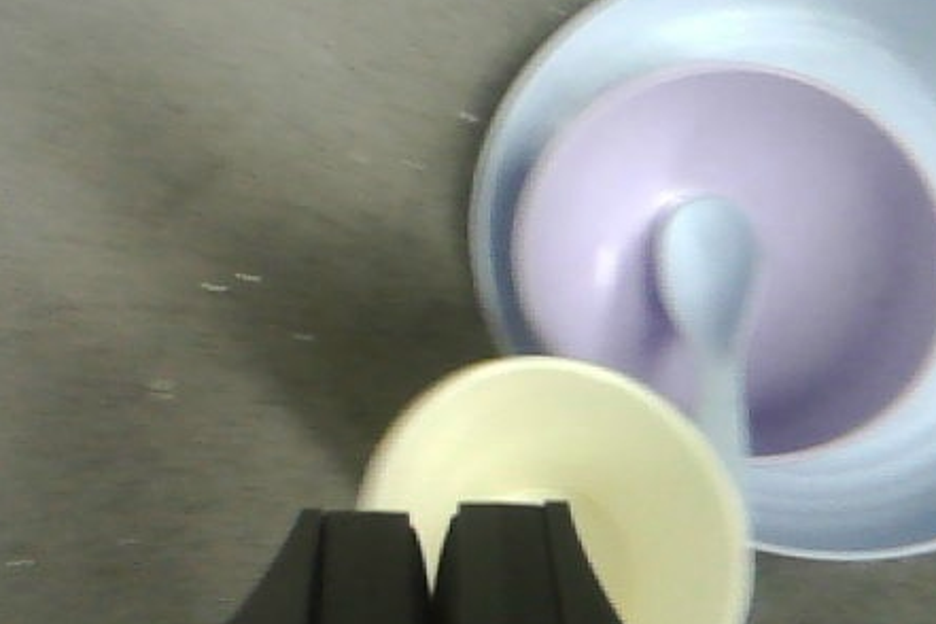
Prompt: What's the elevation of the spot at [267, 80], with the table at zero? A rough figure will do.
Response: 0.00 meters

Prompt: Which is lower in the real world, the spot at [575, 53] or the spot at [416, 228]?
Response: The spot at [416, 228]

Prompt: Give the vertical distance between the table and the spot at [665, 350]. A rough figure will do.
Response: 0.02 meters

